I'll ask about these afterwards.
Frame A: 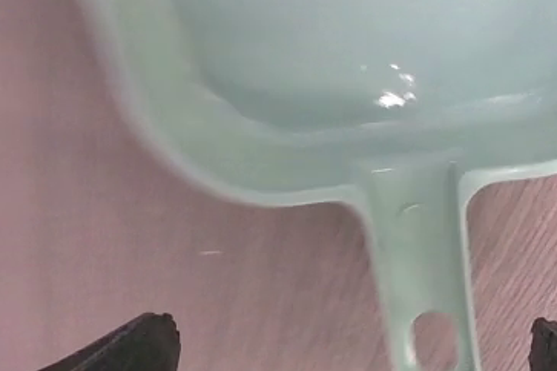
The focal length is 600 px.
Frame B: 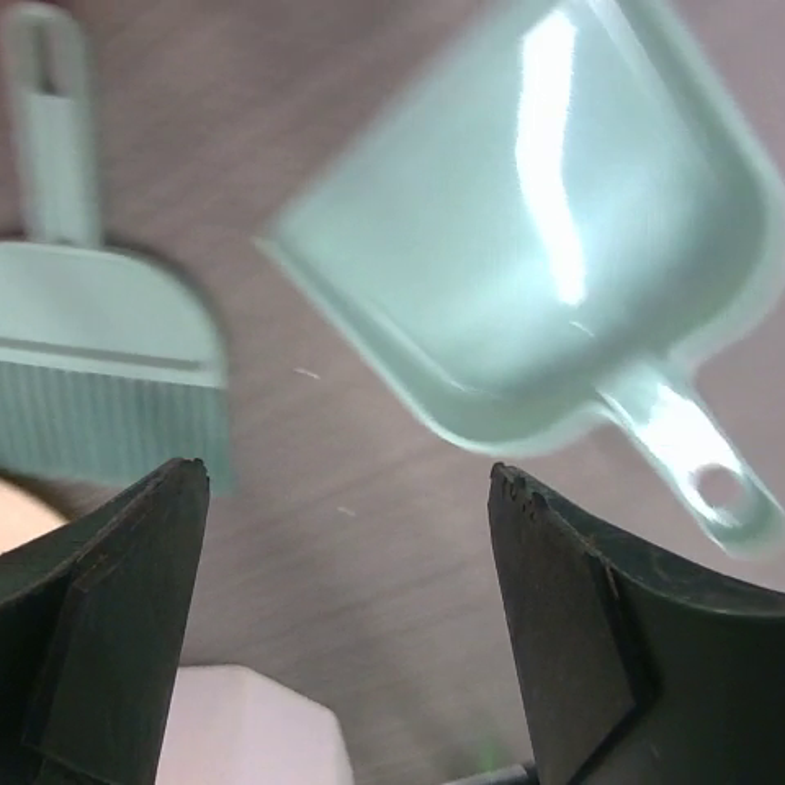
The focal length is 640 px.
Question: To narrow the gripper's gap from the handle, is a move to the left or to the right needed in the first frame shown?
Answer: right

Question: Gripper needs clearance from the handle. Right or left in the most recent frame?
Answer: right

